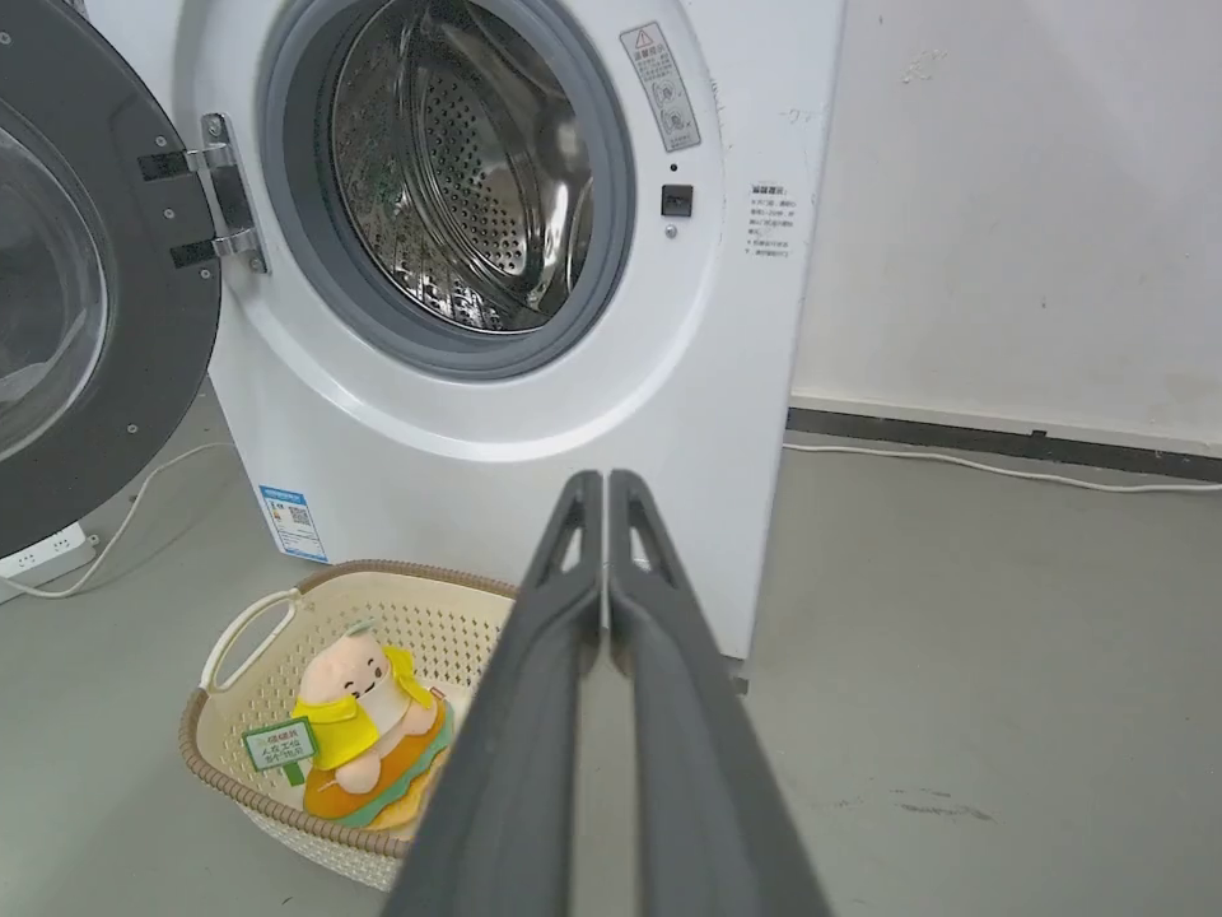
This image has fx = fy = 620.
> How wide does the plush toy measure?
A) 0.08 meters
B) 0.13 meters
B
